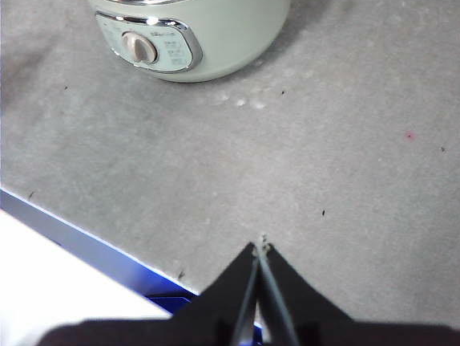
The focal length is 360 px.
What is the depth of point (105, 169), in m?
0.433
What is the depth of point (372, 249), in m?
0.359
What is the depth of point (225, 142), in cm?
43.0
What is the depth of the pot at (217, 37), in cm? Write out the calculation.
True size ≈ 20.3 cm
Opposite edges: (103, 36), (276, 36)
Size in pixels = 276 − 103 = 173 px
Distance = focal length × true size / size in pixels = 360 × 20.3 / 173 = 42.2 cm
